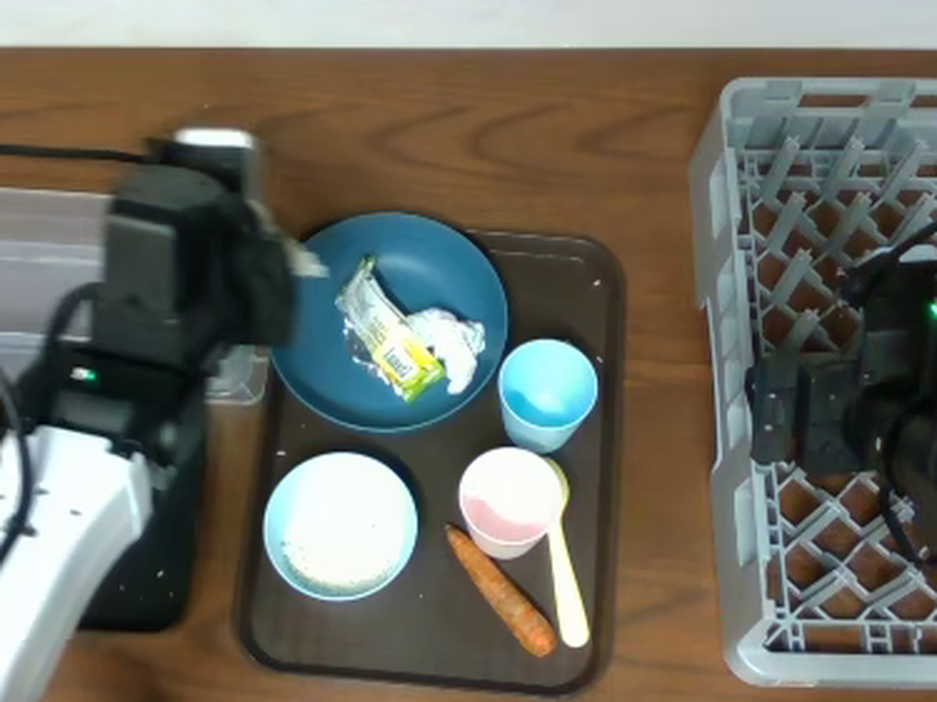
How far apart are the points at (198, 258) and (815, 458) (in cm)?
37.8
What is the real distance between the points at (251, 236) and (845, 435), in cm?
37.5
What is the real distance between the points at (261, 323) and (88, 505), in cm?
23.4
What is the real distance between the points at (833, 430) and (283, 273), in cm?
34.1
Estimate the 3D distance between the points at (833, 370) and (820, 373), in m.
0.008
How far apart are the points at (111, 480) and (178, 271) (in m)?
0.121
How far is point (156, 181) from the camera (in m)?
0.588
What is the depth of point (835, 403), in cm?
67.0
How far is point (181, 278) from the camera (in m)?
0.581
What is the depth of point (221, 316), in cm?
64.9
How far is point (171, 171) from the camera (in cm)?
60.3
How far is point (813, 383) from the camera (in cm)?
66.4
